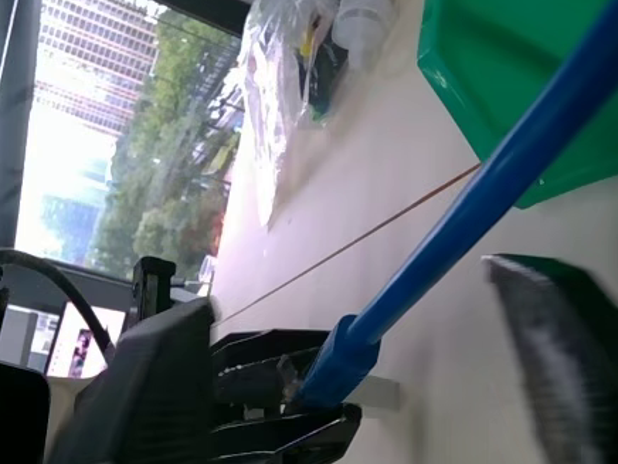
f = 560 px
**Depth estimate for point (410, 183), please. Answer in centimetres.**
About 29.9cm.

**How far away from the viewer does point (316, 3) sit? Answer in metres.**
About 0.450m.

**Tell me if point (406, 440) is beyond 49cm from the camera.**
No.

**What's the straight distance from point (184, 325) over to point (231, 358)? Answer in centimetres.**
About 7.1cm.

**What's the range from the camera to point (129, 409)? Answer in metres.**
About 0.069m.

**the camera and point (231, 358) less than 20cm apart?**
Yes.

